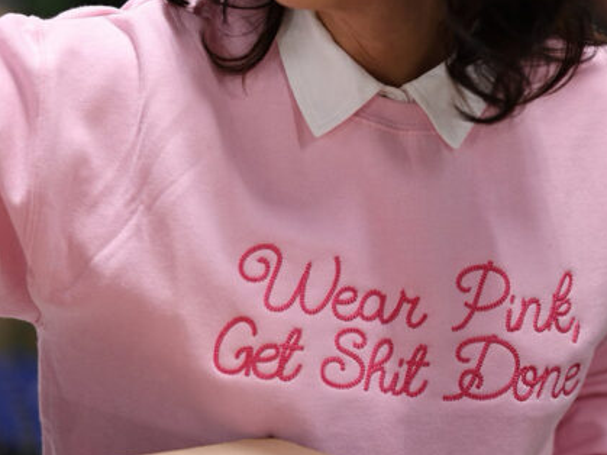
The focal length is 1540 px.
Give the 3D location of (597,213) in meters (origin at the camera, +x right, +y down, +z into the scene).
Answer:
(0.28, -0.01, 1.46)

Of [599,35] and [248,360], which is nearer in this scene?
[248,360]

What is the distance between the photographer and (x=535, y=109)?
4.86 ft

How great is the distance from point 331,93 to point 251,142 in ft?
0.28

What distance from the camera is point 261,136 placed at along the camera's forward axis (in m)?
1.36

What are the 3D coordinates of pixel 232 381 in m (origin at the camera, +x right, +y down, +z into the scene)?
(-0.06, 0.13, 1.30)

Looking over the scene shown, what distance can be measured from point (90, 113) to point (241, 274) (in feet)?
0.62

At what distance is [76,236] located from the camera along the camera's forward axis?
1.30 metres

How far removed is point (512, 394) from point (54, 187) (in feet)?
1.47

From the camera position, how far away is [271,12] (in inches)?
56.1

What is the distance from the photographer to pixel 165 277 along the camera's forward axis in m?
1.31

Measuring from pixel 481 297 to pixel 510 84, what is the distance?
0.20m

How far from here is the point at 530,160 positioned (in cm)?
145

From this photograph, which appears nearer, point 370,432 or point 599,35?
point 370,432

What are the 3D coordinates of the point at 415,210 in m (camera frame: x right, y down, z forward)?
(0.10, -0.01, 1.37)

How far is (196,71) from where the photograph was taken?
4.51 feet

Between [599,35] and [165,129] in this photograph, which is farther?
[599,35]

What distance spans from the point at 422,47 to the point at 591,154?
0.65 feet

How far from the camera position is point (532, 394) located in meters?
1.40

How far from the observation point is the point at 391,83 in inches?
56.3

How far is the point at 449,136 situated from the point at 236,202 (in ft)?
0.69
